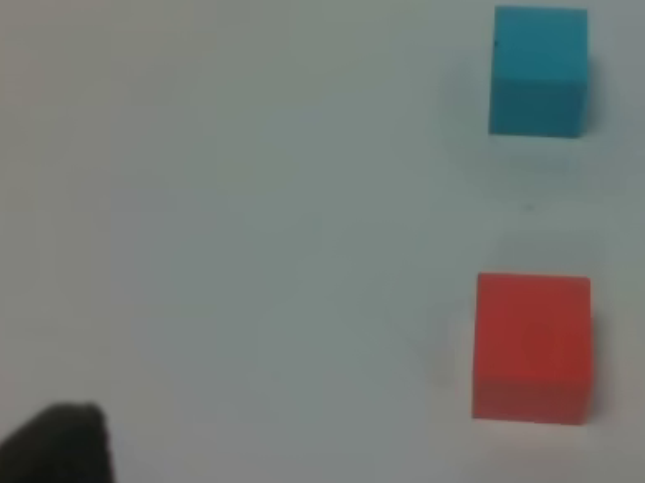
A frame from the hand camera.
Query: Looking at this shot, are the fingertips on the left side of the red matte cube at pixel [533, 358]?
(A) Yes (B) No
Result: A
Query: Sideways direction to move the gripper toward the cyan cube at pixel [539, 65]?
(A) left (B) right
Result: B
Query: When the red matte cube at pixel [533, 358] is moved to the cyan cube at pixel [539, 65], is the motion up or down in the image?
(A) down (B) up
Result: B
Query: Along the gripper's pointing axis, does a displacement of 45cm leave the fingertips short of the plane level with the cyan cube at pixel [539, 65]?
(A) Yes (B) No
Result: B
